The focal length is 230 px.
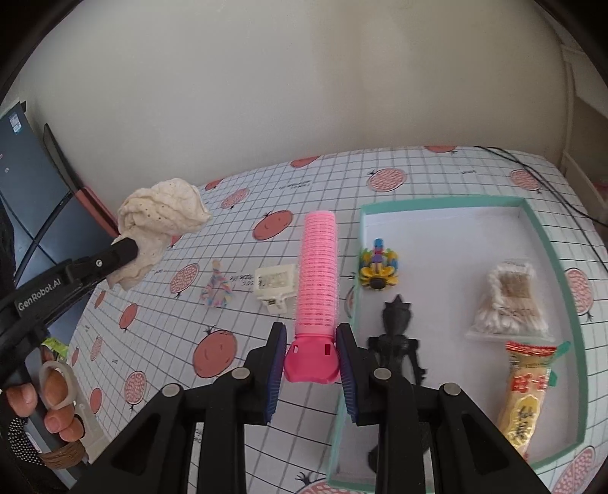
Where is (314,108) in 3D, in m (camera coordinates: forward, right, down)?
(0.415, 0.013, -0.341)

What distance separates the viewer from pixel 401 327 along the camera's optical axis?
17.1cm

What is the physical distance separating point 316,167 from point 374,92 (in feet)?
0.66

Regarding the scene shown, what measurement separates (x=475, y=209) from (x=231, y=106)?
21.76 inches

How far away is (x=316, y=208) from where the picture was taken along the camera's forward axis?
13.67 inches

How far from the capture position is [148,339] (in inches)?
11.93

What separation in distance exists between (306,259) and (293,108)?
0.45 m

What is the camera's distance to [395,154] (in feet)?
1.22

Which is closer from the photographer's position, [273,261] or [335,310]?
[335,310]

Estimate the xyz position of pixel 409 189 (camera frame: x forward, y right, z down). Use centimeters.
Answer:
(30.4, 14.8, -11.5)

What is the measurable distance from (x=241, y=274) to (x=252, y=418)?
264 millimetres

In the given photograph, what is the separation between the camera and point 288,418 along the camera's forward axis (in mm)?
177

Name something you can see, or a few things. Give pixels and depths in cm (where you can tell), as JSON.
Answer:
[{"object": "colourful toy", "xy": [378, 266], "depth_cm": 20.1}, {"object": "pink hair roller", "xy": [318, 274], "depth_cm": 13.0}, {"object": "cream hair clip", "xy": [276, 287], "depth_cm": 24.7}, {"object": "cream lace scrunchie", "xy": [160, 224]}, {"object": "pastel hair tie", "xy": [217, 291]}, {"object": "yellow snack packet", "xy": [526, 391]}]

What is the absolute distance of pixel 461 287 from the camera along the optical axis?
0.629 ft

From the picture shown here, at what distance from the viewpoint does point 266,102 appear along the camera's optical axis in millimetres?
427

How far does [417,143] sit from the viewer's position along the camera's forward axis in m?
0.41

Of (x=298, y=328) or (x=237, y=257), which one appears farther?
(x=237, y=257)

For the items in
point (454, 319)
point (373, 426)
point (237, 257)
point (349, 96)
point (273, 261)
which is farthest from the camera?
point (349, 96)
